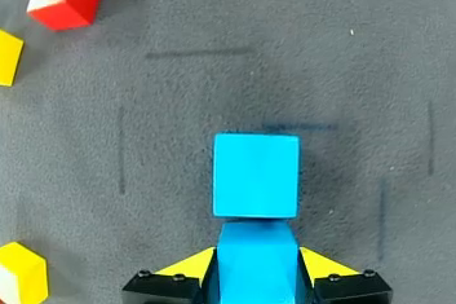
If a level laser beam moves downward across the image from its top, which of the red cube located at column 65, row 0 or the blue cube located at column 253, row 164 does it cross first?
the red cube
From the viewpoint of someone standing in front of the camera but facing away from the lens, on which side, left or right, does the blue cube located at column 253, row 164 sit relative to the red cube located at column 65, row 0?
right
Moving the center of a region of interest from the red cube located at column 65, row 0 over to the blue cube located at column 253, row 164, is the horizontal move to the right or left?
right
